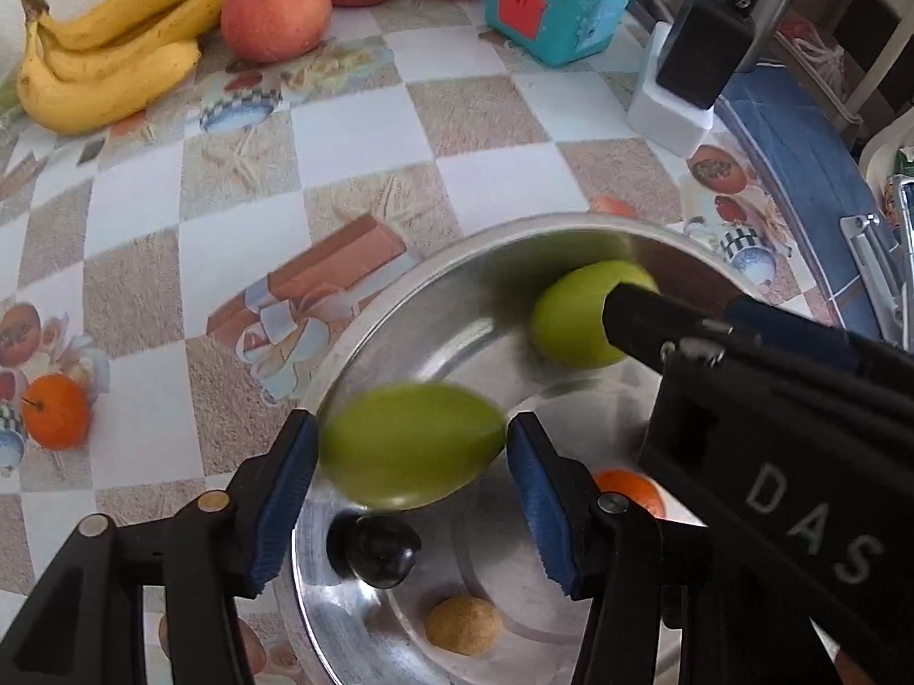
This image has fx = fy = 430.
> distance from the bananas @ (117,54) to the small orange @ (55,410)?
about 9.9 inches
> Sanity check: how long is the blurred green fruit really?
about 1.9 inches
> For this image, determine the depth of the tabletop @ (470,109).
about 8.6 inches
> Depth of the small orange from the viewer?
about 5.4 inches
